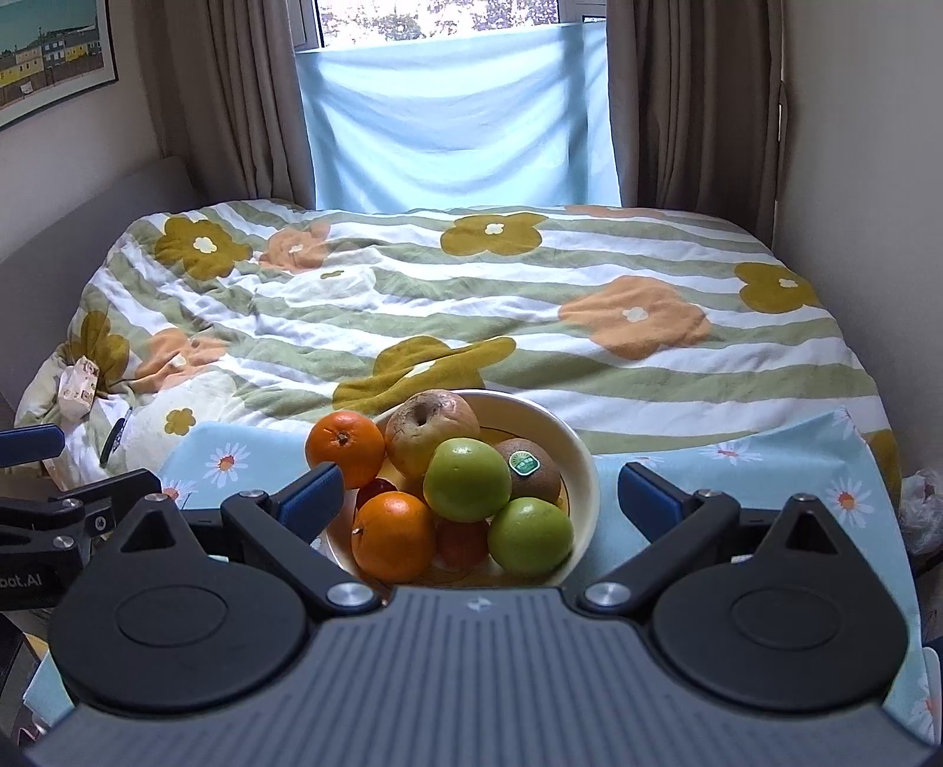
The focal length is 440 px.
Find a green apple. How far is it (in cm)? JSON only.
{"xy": [466, 485], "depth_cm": 25.4}
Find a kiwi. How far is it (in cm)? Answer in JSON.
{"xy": [541, 483], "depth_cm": 29.3}
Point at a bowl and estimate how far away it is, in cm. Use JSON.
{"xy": [505, 416], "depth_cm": 36.7}
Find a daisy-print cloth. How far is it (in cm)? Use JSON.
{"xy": [823, 456], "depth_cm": 30.8}
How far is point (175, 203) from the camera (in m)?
1.301
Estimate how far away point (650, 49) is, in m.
1.004
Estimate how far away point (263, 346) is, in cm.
87.9
